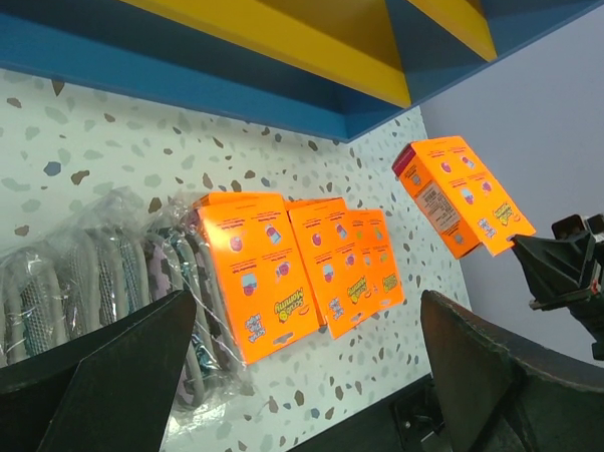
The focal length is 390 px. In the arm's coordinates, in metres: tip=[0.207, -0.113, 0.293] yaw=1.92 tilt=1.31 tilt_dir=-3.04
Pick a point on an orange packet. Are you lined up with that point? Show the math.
Orange packet: at (271, 308)
Where the gripper would land if lowered straight down: (93, 344)
Error right in the image: about 0.131 m
Error up in the image: about 0.038 m
Image right, in the arm's axes = (cos(yaw), sin(yaw)) = (cos(1.92), sin(1.92)) = (-0.342, 0.940)
Image up, in the arm's axes = (-sin(yaw), cos(yaw)) = (-0.940, -0.342)
Move = error right * image right + error up * image up = 0.131 * (-0.342, 0.940) + 0.038 * (-0.940, -0.342) = (-0.081, 0.110) m
New position = tip + move = (0.207, -0.113) + (-0.081, 0.110) = (0.126, -0.003) m
Distance to move = sqrt((-0.081)^2 + 0.110^2) = 0.137 m
Lined up (within 0.02 m)? 0.137 >= 0.02, so no
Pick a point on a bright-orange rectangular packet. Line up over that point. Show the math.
Bright-orange rectangular packet: at (322, 224)
Where the gripper would land if lowered straight down: (93, 344)
Error right in the image: about 0.197 m
Error up in the image: about 0.144 m
Image right, in the arm's axes = (cos(yaw), sin(yaw)) = (cos(1.92), sin(1.92)) = (-0.342, 0.940)
Image up, in the arm's axes = (-sin(yaw), cos(yaw)) = (-0.940, -0.342)
Move = error right * image right + error up * image up = 0.197 * (-0.342, 0.940) + 0.144 * (-0.940, -0.342) = (-0.203, 0.136) m
New position = tip + move = (0.207, -0.113) + (-0.203, 0.136) = (0.004, 0.023) m
Distance to move = sqrt((-0.203)^2 + 0.136^2) = 0.244 m
Lined up before the move (within 0.02 m)? 0.244 >= 0.02, so no
